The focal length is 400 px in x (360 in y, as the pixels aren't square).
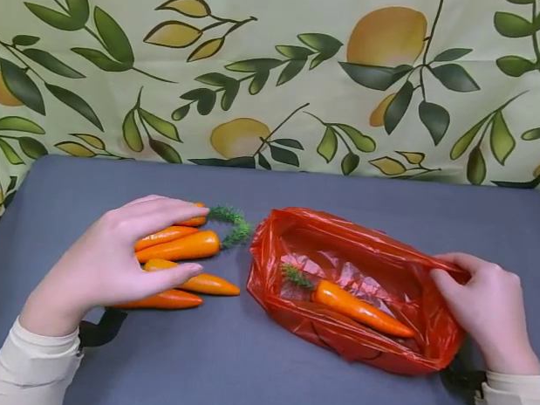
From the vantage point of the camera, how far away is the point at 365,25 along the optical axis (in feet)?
1.70

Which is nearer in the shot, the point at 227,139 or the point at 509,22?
the point at 509,22

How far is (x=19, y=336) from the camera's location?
37.8 centimetres

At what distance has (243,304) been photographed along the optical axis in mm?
626

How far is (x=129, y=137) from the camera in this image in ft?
2.36

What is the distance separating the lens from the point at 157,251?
62.6 centimetres

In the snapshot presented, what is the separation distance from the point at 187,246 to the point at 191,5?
0.38 meters

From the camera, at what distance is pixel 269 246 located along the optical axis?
58.5 centimetres

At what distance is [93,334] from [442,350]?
41.3cm

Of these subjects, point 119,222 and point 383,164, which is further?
point 383,164

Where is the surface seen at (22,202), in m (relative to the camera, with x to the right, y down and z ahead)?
(-0.448, 0.000, 0.698)

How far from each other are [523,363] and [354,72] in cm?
44.5

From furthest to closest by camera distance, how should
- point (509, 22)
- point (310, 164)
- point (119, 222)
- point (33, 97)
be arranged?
point (310, 164)
point (33, 97)
point (509, 22)
point (119, 222)

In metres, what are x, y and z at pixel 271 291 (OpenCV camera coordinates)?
(0.001, 0.137, 0.582)

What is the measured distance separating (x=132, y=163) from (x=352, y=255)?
0.46 meters

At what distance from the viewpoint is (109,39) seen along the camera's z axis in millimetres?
520

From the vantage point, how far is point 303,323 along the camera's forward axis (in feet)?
1.96

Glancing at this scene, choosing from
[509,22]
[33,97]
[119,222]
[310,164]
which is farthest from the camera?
[310,164]

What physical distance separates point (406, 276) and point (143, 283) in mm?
441

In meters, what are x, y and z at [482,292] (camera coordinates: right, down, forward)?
(0.255, 0.119, 0.523)

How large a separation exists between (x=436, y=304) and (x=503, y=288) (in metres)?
0.09

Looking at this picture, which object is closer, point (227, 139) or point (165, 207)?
point (165, 207)

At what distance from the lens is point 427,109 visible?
2.200 ft
